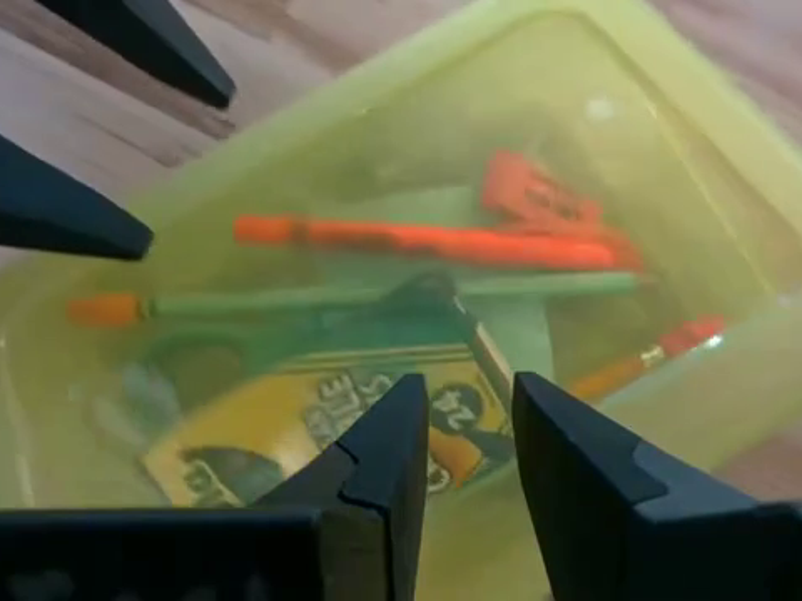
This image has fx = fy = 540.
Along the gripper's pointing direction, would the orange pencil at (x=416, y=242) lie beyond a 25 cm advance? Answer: No
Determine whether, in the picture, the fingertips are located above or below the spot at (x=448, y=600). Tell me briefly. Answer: The fingertips appear above the spot at (x=448, y=600) in the picture.
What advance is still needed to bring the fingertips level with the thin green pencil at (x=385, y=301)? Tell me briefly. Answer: It's 10 cm.
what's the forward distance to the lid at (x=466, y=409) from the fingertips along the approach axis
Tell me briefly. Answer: About 8 cm along the axis.
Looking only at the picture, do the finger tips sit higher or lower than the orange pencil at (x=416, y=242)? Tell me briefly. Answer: In the picture, the finger tips appear lower than the orange pencil at (x=416, y=242).
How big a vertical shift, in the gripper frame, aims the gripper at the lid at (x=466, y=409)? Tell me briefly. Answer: I'd say 5 cm down.
